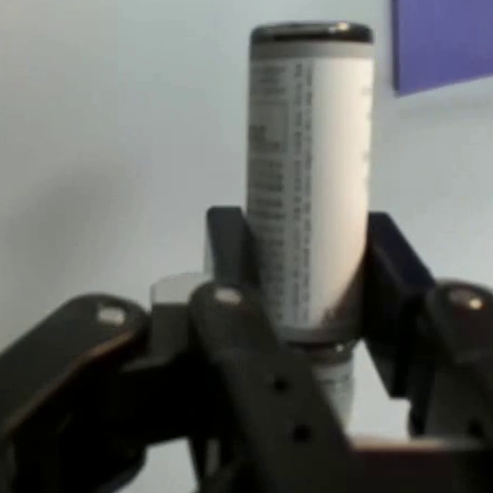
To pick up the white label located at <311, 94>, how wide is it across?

2.2 cm

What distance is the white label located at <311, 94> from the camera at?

14.7 cm

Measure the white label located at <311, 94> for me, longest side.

5.4 cm

